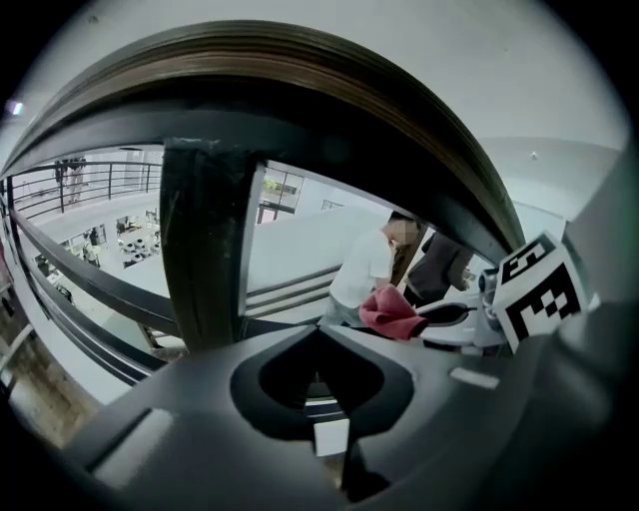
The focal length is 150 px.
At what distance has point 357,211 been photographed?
1.490 m

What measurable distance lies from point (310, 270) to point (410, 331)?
5.026 feet

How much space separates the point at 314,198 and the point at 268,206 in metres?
2.159

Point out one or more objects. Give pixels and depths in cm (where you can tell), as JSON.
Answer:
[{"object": "cloth", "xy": [390, 311], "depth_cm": 15.3}, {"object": "handrail", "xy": [328, 94]}, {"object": "black baluster", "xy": [207, 250]}]

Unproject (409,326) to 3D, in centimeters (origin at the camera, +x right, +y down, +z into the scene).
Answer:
(9.5, 7.4, 13.0)

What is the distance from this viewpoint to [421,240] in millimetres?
1583

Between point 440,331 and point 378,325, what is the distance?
63mm

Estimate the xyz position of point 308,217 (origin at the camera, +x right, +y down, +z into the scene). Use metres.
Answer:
(-0.081, -0.366, 1.450)

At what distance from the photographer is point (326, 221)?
148.9 cm

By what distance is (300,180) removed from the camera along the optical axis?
637.2cm

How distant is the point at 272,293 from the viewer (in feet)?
5.496

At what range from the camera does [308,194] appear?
6.476 meters

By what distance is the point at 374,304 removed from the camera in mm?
172

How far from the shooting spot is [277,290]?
5.482 ft

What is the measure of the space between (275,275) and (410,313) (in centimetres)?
158.7
